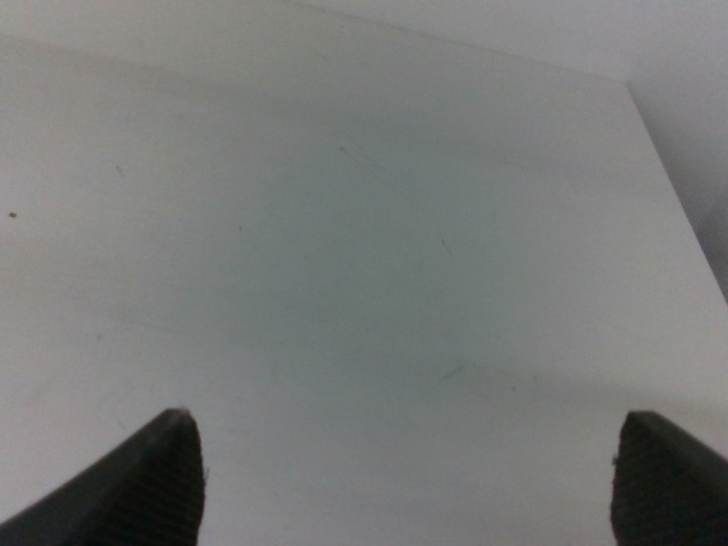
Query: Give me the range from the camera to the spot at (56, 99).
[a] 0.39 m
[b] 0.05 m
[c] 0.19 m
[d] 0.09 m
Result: a
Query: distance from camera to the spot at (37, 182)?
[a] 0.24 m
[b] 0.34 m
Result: b
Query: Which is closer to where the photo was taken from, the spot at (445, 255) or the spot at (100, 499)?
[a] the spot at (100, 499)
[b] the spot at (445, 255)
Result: a
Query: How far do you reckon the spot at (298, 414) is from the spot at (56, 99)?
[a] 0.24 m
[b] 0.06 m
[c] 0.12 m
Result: a
